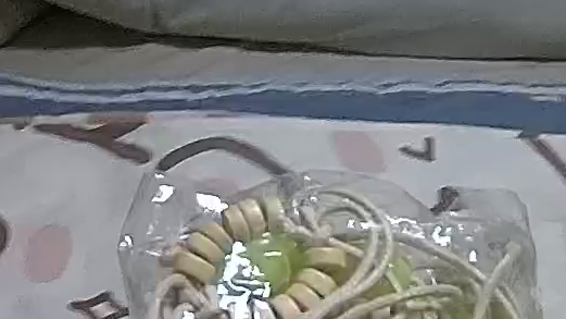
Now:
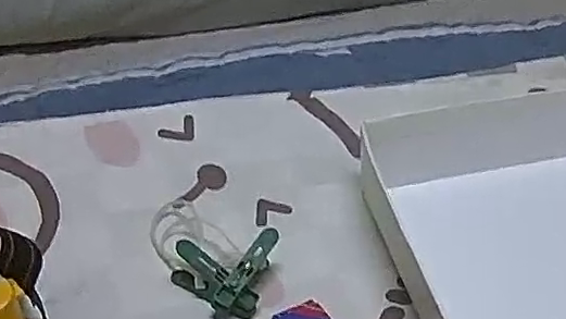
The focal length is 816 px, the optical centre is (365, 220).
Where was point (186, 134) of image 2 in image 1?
[426, 154]
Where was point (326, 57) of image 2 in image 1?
[540, 102]
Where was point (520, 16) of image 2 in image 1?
out of view
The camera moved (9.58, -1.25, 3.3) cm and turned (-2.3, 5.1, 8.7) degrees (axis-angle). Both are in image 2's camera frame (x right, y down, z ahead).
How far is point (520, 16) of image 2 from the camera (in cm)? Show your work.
In image 1: out of view, so can't triangulate
Depth by eye ≈ 69.9 cm
